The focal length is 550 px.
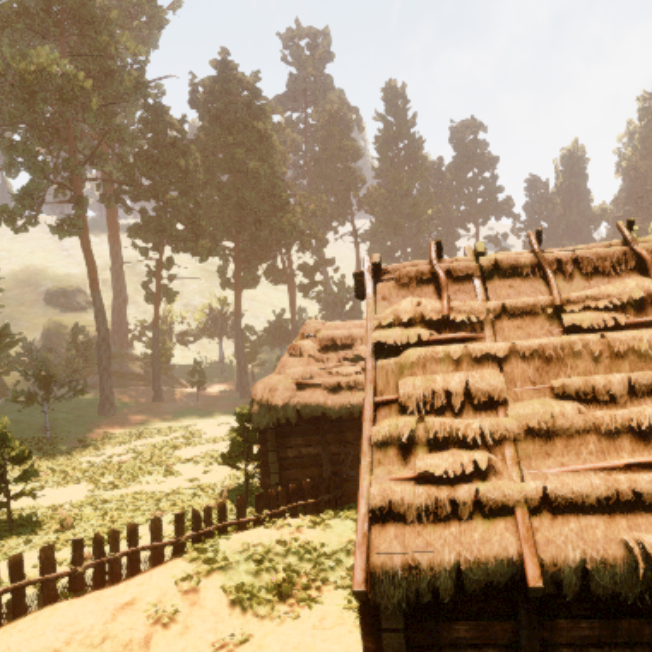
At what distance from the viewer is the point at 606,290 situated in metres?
9.41

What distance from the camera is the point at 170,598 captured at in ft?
41.1

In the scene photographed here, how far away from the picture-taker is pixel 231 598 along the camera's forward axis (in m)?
12.6

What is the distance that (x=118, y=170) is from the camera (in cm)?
4395

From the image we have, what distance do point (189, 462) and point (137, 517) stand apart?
804 cm

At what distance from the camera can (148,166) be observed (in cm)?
4423

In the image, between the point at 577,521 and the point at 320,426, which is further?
the point at 320,426

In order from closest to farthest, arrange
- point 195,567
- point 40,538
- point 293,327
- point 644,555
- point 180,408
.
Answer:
1. point 644,555
2. point 195,567
3. point 40,538
4. point 180,408
5. point 293,327

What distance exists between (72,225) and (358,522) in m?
36.7

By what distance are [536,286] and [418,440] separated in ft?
13.2

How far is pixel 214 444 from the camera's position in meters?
29.5

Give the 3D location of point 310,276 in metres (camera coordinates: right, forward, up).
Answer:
(-1.44, 57.29, 4.99)

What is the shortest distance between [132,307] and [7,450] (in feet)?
214

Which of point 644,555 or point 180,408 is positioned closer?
point 644,555

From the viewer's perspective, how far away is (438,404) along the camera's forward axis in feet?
27.3

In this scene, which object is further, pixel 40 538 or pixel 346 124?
pixel 346 124

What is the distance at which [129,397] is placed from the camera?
46.1 m

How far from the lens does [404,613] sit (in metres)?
6.86

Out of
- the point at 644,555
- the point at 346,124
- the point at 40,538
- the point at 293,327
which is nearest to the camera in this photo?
the point at 644,555

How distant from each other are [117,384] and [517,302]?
51.9 meters

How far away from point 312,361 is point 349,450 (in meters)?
3.34

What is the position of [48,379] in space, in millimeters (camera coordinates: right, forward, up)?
(-16084, 33129, -3206)

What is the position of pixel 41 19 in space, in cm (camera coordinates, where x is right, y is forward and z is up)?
(-1957, 4082, 2115)
